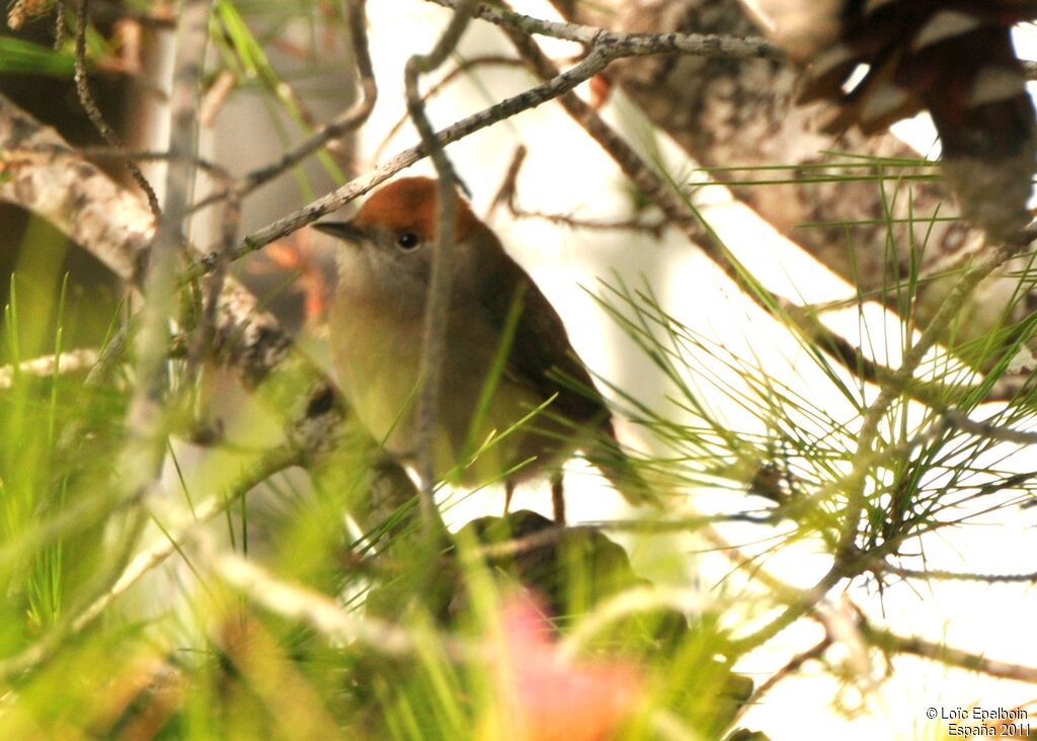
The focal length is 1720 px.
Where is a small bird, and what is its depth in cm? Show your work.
Location: (469, 354)
Edges: (344, 224), (637, 500)
Span in pixels = √((637 - 344)² + (500 - 224)²) = 403 px
True span ≈ 9.8 cm
Distance = focal length × true span / span in pixels = 1720 × 9.8 / 403 = 41.8 cm
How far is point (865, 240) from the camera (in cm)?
35.6
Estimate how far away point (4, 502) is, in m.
0.250
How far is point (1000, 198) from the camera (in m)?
0.238
